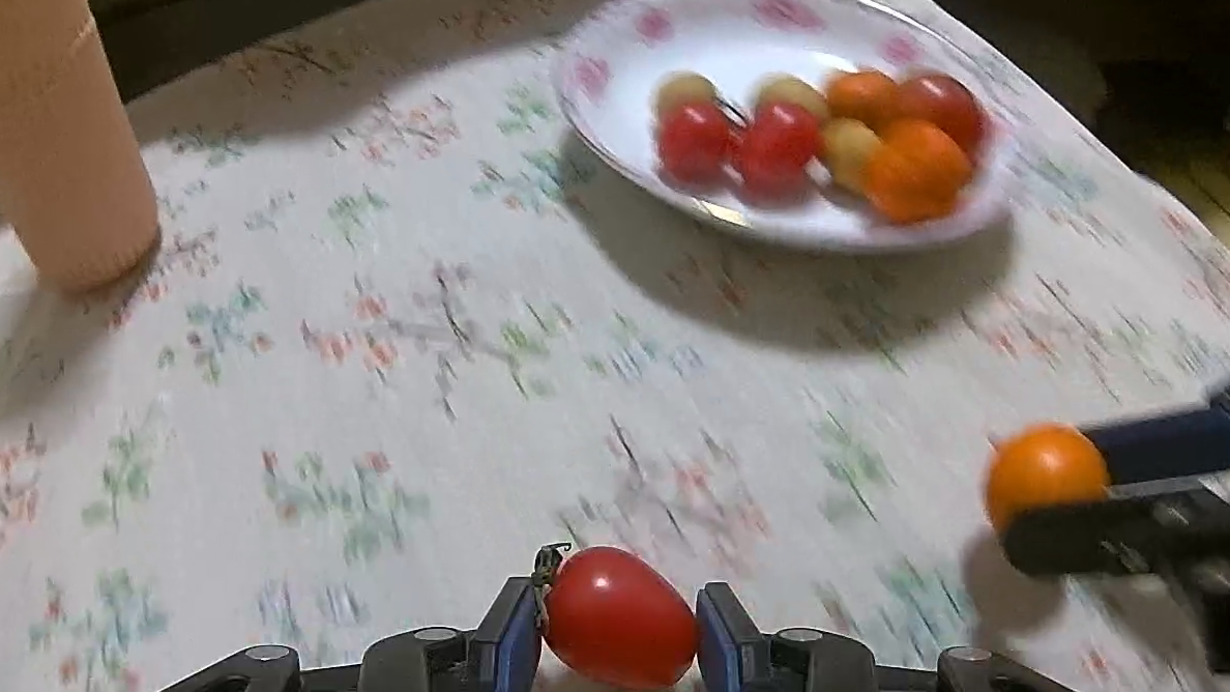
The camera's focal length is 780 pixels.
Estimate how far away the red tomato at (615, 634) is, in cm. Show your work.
Real size ≈ 2.6 cm
Edge pixels: (595, 682), (647, 563)
Size in the image = √((647 - 595)² + (682 - 563)²) = 130 px
Distance = focal length · real size / size in the image = 780 · 2.6 / 130 = 15.6 cm
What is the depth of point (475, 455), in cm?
21.9
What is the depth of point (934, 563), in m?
0.20
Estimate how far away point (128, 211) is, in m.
0.24
